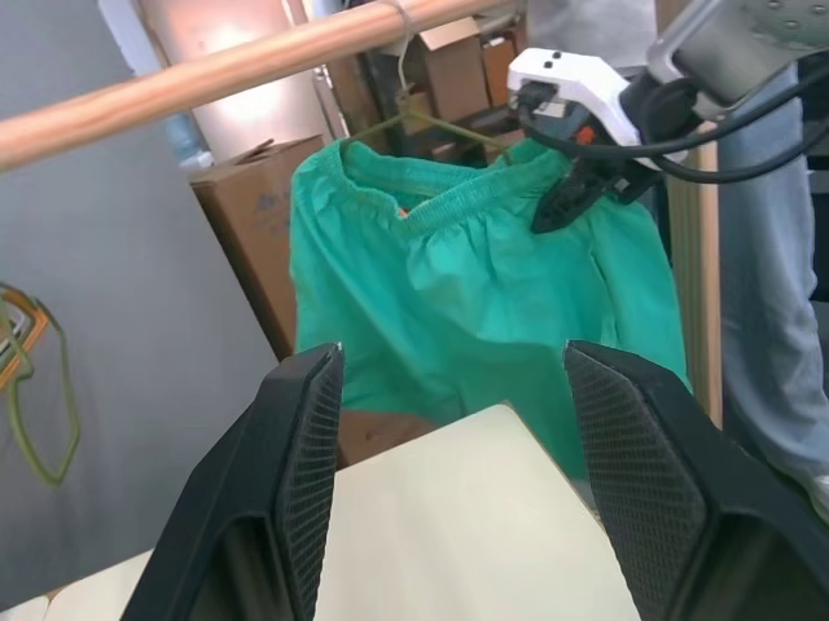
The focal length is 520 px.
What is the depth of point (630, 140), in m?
0.29
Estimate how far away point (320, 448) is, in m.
0.08
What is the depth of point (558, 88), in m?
0.30
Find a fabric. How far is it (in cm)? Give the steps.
Location: (454, 307)
Edges: (298, 310), (677, 308)
Size in pixels = sqrt((677 - 298)^2 + (310 - 308)^2) = 379 px
Physical size: about 31.0 cm
Distance = focal length * physical size / size in pixels = 520 * 31.0 / 379 = 42.5 cm
